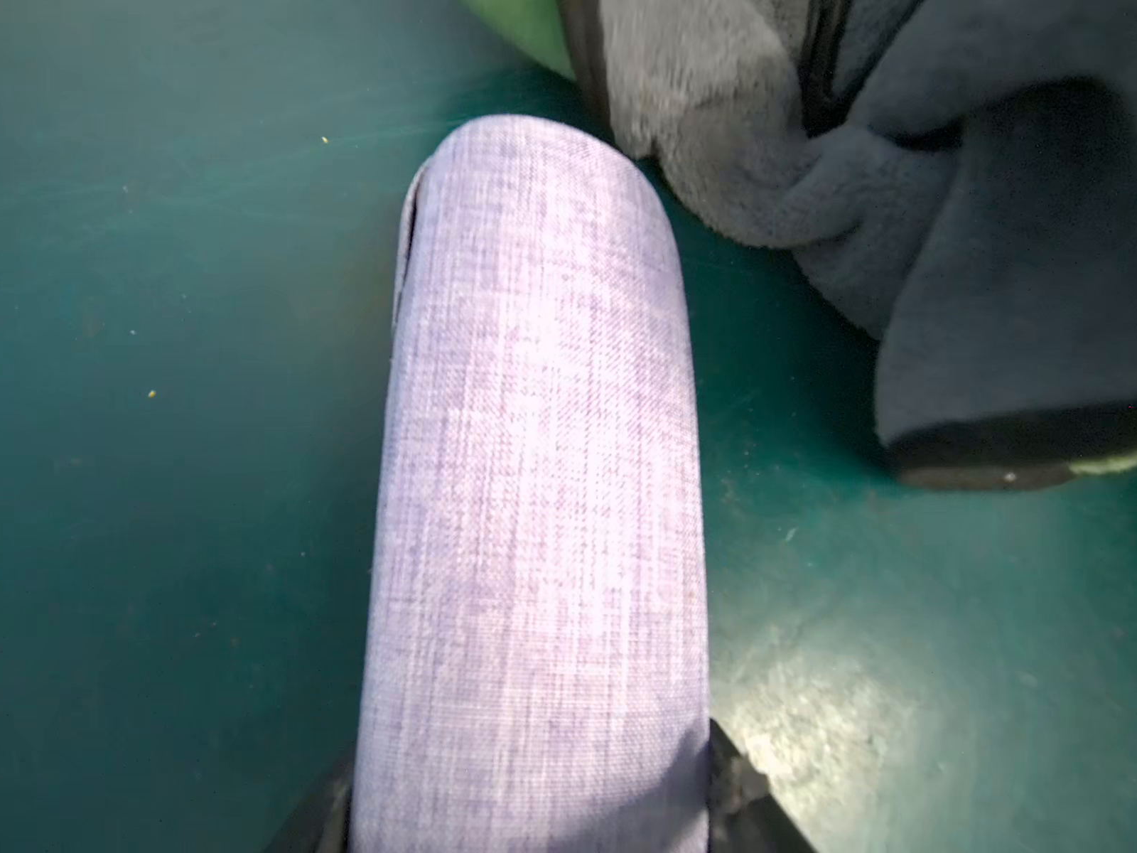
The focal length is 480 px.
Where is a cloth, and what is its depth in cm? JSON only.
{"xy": [534, 730], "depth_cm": 7.0}
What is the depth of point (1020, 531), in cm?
12.2
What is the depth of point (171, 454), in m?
0.11
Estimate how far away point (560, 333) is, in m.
0.09
